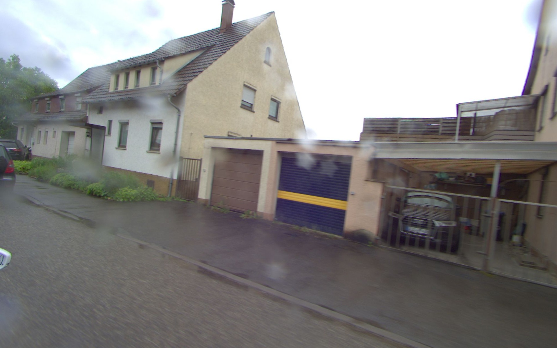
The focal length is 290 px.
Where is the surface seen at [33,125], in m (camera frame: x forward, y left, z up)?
(22.66, 19.47, 4.32)

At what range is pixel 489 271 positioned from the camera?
19.5 ft

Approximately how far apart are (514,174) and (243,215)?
1071 centimetres

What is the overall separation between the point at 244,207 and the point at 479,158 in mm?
6903

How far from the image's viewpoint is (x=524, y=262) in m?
6.80

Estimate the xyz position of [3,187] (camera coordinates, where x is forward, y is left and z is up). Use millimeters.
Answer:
(7915, 7636, -147)

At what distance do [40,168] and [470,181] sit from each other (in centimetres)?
2043

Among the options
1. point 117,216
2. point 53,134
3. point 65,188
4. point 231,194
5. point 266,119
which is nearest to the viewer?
point 117,216

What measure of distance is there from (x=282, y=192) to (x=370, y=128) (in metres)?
7.75

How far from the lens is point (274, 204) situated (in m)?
9.18

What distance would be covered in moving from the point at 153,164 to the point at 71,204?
4670 millimetres

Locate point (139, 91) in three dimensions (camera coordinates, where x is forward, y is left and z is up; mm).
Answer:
(13341, 6516, 4040)

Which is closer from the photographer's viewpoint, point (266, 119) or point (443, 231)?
point (443, 231)

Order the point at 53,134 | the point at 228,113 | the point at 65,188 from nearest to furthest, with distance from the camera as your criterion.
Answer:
the point at 65,188 < the point at 228,113 < the point at 53,134

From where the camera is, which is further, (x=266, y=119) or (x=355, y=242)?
(x=266, y=119)

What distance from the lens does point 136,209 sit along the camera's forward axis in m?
8.82

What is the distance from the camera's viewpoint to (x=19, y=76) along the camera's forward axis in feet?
88.8

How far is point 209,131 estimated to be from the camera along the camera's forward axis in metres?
12.8

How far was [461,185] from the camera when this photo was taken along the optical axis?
12.5 metres

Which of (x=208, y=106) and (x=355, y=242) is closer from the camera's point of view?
(x=355, y=242)

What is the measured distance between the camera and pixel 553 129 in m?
7.96

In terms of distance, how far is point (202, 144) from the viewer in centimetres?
1255

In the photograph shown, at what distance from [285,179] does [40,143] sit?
73.8 feet
